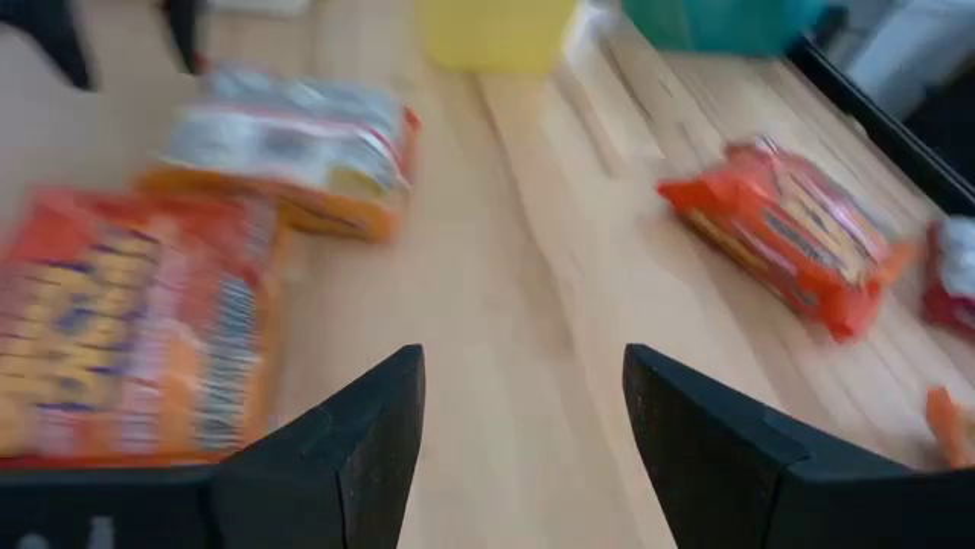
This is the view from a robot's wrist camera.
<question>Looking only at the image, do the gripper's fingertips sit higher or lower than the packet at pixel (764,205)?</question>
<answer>In the image, the gripper's fingertips appear lower than the packet at pixel (764,205).</answer>
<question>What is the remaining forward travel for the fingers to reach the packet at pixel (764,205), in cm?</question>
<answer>About 21.0cm.</answer>
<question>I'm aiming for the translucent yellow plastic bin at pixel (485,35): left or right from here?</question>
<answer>Easy: left.</answer>
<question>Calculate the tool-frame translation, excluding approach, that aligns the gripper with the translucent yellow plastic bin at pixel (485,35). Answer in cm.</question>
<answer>Move the gripper 1.1cm to the left and 9.7cm up.</answer>
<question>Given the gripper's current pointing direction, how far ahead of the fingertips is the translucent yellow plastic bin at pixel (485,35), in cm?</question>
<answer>The translucent yellow plastic bin at pixel (485,35): 33.6cm.</answer>
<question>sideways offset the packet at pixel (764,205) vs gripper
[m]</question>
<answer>Approximately 0.165m to the right.</answer>
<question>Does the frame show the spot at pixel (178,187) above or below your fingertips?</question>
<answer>In the frame, the spot at pixel (178,187) is above the fingertips.</answer>
